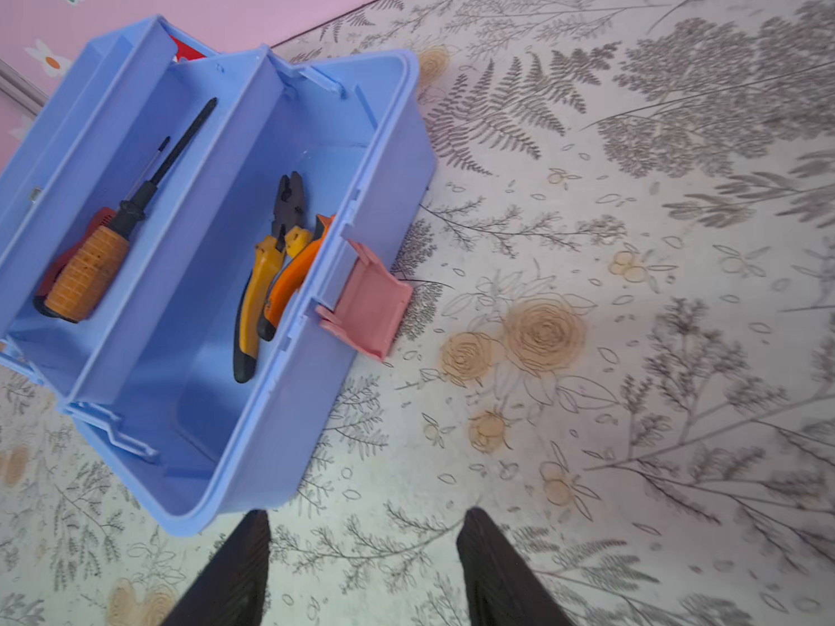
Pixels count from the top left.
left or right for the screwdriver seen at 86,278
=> Left
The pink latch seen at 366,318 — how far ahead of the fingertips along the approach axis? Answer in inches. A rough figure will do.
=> Around 5 inches
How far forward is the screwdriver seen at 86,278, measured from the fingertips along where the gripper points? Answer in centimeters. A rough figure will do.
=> Around 18 centimeters
